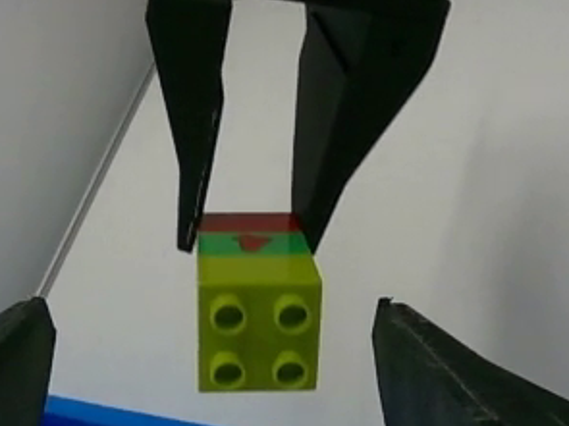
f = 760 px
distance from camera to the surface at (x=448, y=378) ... 10.2 cm.
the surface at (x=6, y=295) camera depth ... 72.4 cm.
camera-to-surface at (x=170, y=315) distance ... 55.6 cm.
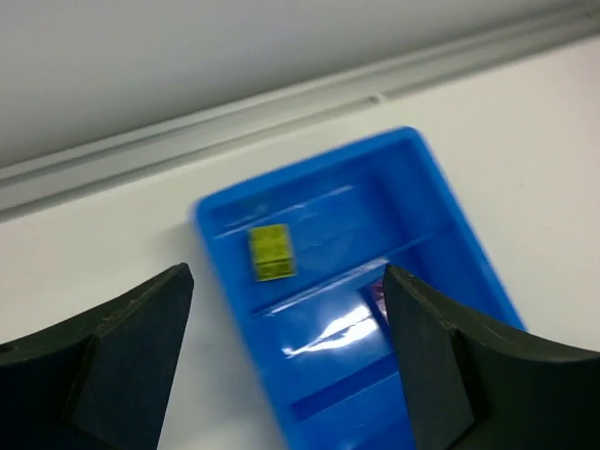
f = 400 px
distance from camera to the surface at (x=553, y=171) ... 45.0 cm.
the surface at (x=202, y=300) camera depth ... 35.3 cm.
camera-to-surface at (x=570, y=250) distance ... 42.5 cm.
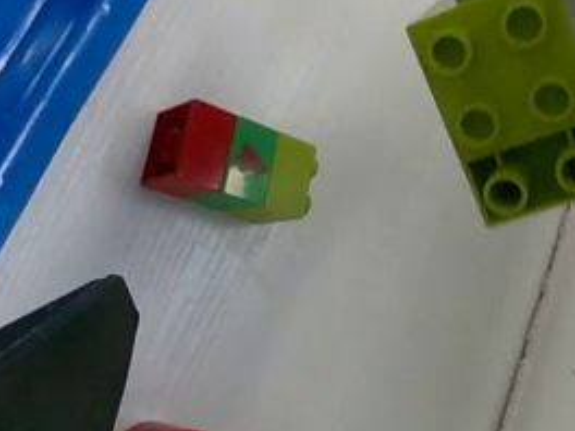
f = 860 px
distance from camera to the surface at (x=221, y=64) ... 36.7 cm.
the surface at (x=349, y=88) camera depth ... 40.3 cm.
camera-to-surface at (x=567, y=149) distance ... 16.8 cm.
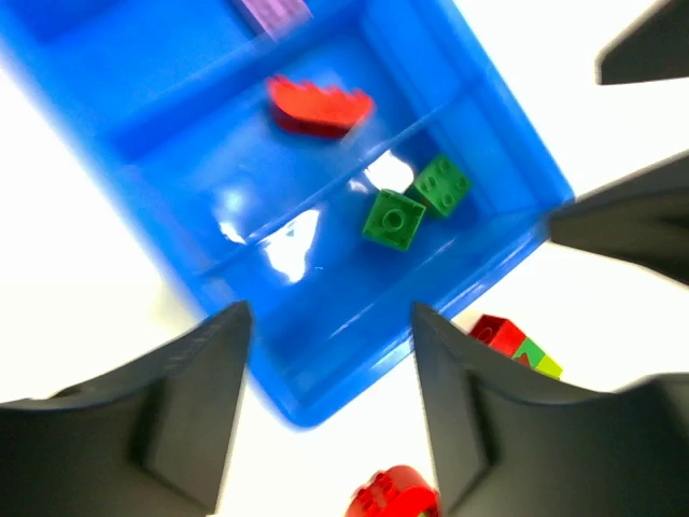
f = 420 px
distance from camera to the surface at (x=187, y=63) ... 26.9 cm.
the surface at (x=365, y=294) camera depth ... 29.0 cm.
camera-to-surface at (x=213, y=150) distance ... 27.0 cm.
